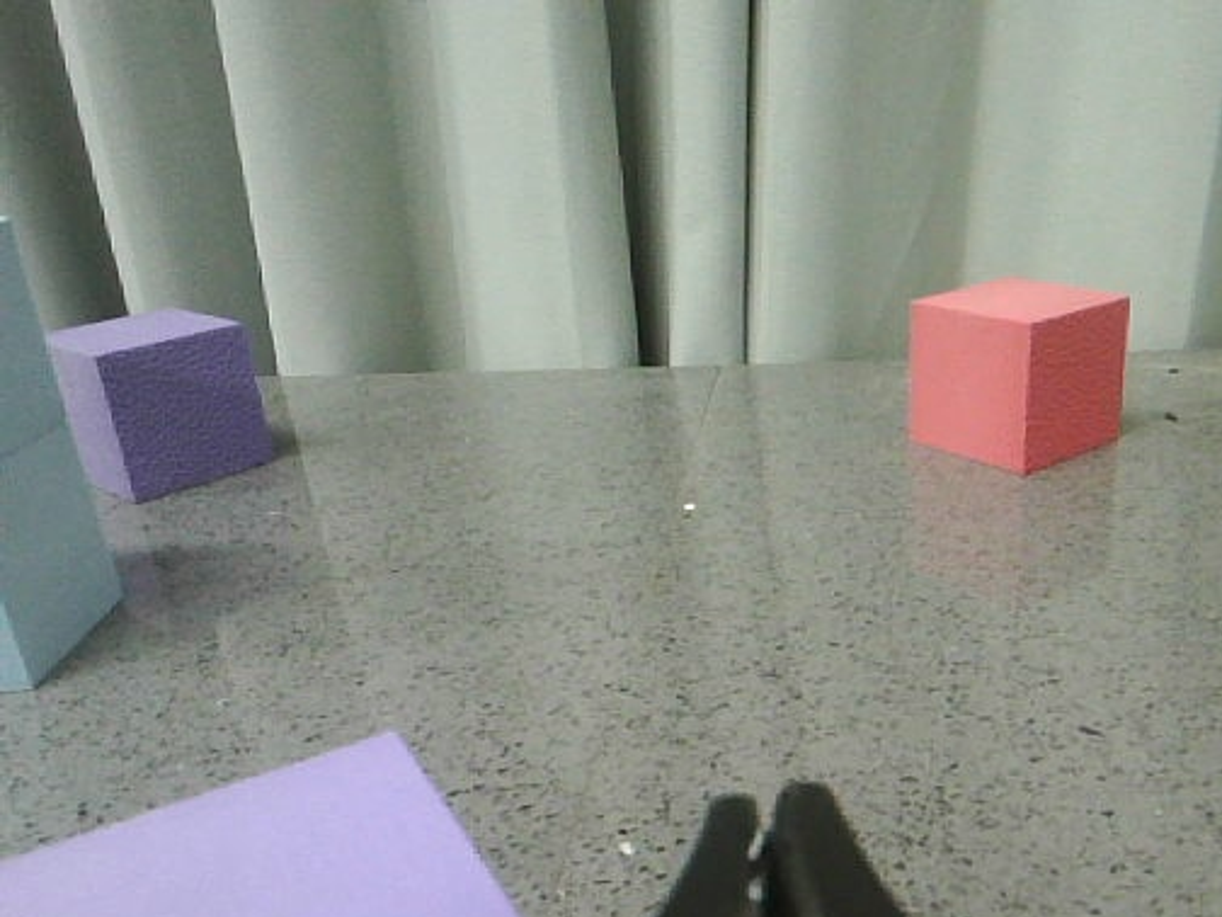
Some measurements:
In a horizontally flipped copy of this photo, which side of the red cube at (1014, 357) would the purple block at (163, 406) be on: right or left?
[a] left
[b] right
b

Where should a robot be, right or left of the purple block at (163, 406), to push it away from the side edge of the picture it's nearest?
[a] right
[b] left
b

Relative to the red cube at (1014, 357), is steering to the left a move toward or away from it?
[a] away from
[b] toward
a

